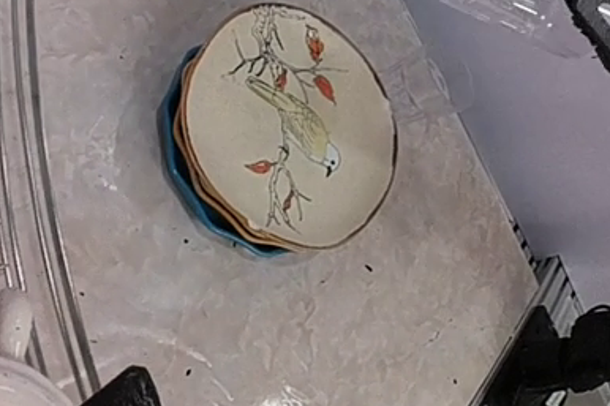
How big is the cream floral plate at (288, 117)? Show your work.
Actual size ≈ 19.1 cm
Opposite edges: (202, 49), (380, 204)
Apparent size = sqrt((380 - 202)^2 + (204 - 49)^2) = 236 px
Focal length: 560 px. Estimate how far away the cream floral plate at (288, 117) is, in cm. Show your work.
Distance = focal length * actual size / apparent size = 560 * 19.1 / 236 = 45.3 cm
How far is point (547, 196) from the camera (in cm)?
80.1
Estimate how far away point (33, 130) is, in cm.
33.2
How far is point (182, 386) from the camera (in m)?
0.350
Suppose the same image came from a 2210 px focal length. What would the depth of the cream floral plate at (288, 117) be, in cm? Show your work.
Distance = focal length * actual size / apparent size = 2210 * 19.1 / 236 = 178.9 cm
